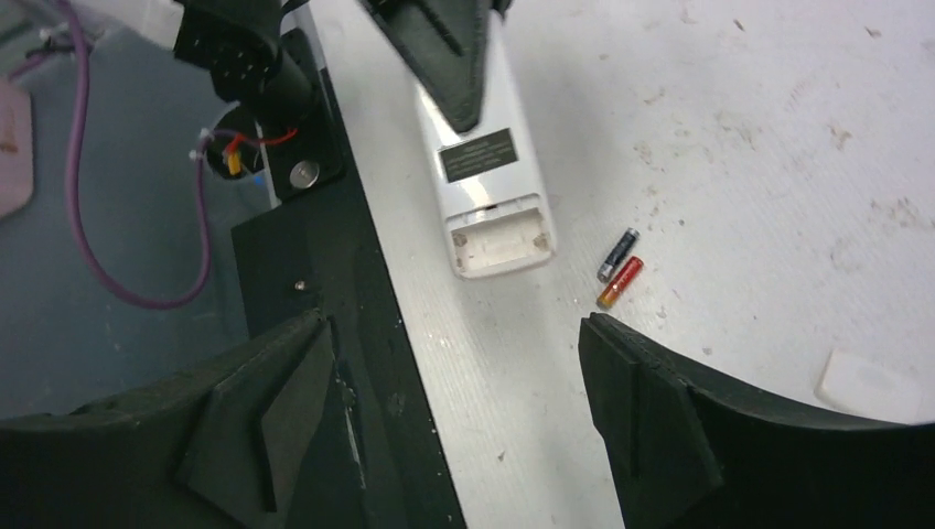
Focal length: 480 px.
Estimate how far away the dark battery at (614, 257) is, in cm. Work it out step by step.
Real span: about 4.6 cm
Endpoints: (599, 280), (635, 229)
Apparent span = sqrt((635 - 599)^2 + (280 - 229)^2) = 62 px
Distance from the camera = focal length * real span / apparent span = 480 * 4.6 / 62 = 35.6 cm
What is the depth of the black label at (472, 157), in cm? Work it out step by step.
Real span: about 3.6 cm
Endpoints: (444, 167), (513, 144)
Apparent span = sqrt((513 - 444)^2 + (167 - 144)^2) = 73 px
Distance from the camera = focal length * real span / apparent span = 480 * 3.6 / 73 = 23.7 cm
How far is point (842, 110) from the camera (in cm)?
34.9
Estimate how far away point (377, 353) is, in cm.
37.4
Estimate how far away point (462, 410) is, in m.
0.344
